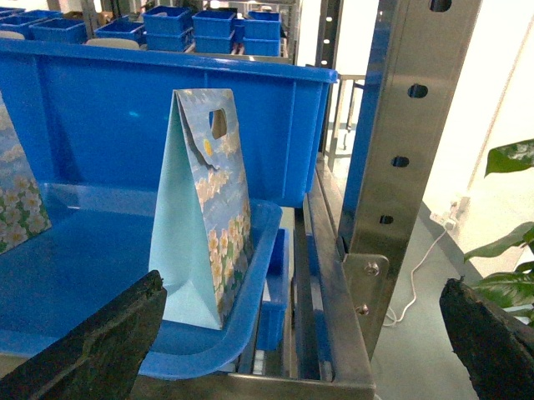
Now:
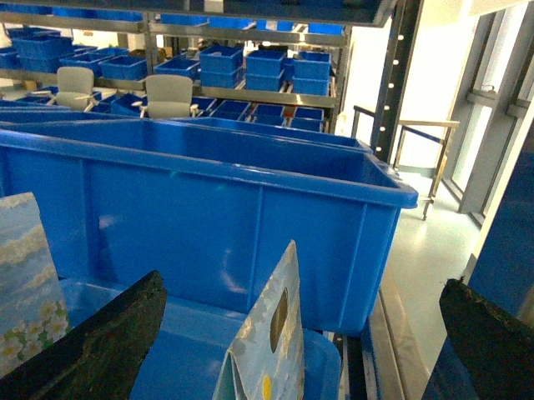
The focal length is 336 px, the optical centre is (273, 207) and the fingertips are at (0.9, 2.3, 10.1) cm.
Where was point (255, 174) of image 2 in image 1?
[200, 60]
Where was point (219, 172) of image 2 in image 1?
[167, 61]
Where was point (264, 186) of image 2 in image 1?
[209, 72]
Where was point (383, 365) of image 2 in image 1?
[318, 215]
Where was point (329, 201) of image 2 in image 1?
[265, 83]
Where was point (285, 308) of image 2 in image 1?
[225, 126]
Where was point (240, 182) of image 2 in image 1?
[188, 69]
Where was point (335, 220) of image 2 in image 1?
[271, 100]
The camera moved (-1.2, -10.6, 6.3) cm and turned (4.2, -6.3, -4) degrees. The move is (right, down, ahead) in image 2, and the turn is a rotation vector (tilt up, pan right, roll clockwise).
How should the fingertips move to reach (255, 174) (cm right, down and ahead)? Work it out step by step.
Same point in image 1: (200, 60)
Lens distortion: small
Without the rotation = (200, 60) rotated by (-4.2, 6.3, 4) degrees = (249, 87)
Shift in y = 87 - 174 = -87 px
Pixels from centre = 87 - 207 = -120 px
Depth = (focal length * move down - pixels from centre * move ahead) / shift = (336 * (-10.6) - (-120) * 6.3) / (-87) = (-3561.6 - (-756)) / (-87) = -2805.6 / (-87) = 32.2 cm
Right of the camera = (x - centre x) * depth / focal length = (255 - 273) * 32.2 / 336 = -1.7 cm
Down from the camera = (y - centre y) * depth / focal length = (174 - 207) * 32.2 / 336 = -3.2 cm
From the fingertips = (right, down, depth) - fingertips = (-1.7, -3.2, 32.2) - (0.9, 2.3, 10.1) = (-2.6, -5.5, 22.1) cm
If I closed now, would that point be between the fingertips? no
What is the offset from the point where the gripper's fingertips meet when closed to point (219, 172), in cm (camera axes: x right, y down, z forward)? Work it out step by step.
Same point in image 1: (167, 61)
Lens distortion: small
Without the rotation = (167, 61) rotated by (-4.2, 6.3, 4) degrees = (218, 87)
Shift in y = 87 - 172 = -85 px
Pixels from centre = 87 - 207 = -120 px
Depth = (focal length * move down - pixels from centre * move ahead) / shift = (336 * (-10.6) - (-120) * 6.3) / (-85) = (-3561.6 - (-756)) / (-85) = -2805.6 / (-85) = 33.0 cm
Right of the camera = (x - centre x) * depth / focal length = (219 - 273) * 33.0 / 336 = -5.3 cm
Down from the camera = (y - centre y) * depth / focal length = (172 - 207) * 33.0 / 336 = -3.4 cm
From the fingertips = (right, down, depth) - fingertips = (-5.3, -3.4, 33.0) - (0.9, 2.3, 10.1) = (-6.2, -5.7, 22.9) cm
If I closed now, would that point be between the fingertips? no
